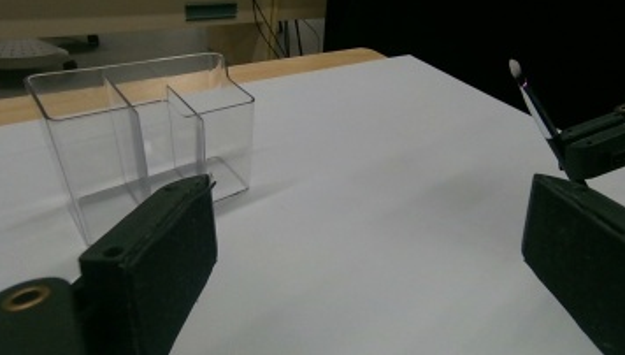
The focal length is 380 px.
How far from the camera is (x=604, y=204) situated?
0.07m

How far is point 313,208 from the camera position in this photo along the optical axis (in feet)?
1.06

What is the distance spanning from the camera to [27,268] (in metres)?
0.24

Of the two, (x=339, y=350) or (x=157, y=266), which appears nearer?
(x=157, y=266)

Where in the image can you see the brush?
(534, 101)

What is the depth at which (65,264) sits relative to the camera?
9.84 inches

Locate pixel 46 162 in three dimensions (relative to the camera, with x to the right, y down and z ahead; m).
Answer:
(-0.222, -0.013, 0.326)

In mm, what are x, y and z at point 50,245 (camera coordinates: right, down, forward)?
(-175, 45, 260)

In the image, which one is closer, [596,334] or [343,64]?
[596,334]

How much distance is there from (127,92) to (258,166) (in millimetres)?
130

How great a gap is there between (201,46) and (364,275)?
2183mm

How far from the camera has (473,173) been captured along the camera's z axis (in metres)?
0.40

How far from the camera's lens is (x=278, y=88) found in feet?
1.64

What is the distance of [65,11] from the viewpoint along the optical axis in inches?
48.30

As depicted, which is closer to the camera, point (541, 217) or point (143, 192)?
point (541, 217)

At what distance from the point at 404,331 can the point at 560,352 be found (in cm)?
10.6

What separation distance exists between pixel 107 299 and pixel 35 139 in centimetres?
36.0

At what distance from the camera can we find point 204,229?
8.9 centimetres
